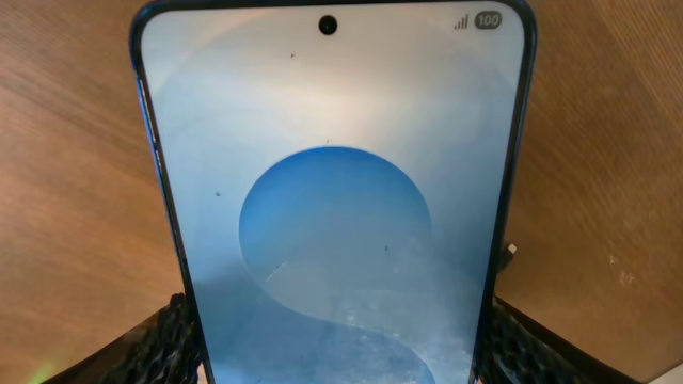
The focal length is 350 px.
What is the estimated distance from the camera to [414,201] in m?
0.07

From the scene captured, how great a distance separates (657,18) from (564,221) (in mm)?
163

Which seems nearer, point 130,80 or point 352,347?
point 352,347

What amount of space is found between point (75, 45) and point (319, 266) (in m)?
0.21

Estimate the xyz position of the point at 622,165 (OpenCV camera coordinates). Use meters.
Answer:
(0.236, -0.023, 0.288)

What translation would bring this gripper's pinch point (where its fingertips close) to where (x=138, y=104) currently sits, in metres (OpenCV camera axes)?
(-0.127, -0.089, 0.121)

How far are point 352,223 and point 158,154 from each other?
4.4 cm

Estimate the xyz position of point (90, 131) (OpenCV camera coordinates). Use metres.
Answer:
(-0.162, -0.039, 0.220)

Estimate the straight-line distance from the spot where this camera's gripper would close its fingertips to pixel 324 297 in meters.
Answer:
0.01

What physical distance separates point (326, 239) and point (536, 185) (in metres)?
0.26

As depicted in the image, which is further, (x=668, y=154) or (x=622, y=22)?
(x=668, y=154)

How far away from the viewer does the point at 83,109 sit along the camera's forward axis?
21.3 cm

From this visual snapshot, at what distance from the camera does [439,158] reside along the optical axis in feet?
0.23

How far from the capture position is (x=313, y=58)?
65mm

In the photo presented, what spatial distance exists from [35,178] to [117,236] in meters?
0.06

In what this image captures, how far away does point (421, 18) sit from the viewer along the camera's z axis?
0.06 metres

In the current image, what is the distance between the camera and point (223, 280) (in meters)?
0.08

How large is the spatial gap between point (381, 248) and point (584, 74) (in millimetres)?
253

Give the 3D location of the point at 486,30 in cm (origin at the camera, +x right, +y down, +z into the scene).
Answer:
(2.6, -2.9, 6.2)

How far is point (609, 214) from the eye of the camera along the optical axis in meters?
0.31

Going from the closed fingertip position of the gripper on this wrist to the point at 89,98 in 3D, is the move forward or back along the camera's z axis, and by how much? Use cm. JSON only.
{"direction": "forward", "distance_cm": 11.5}

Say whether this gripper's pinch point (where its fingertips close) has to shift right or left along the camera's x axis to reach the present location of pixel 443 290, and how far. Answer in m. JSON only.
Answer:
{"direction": "right", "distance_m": 0.025}

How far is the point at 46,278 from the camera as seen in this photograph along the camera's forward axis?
0.876 ft

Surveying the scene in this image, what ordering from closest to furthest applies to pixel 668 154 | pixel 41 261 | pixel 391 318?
pixel 391 318 → pixel 41 261 → pixel 668 154

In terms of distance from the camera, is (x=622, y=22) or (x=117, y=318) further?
(x=117, y=318)

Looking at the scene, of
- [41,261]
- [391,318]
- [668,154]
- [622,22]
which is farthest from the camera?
[668,154]

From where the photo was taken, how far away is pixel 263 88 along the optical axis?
0.220ft
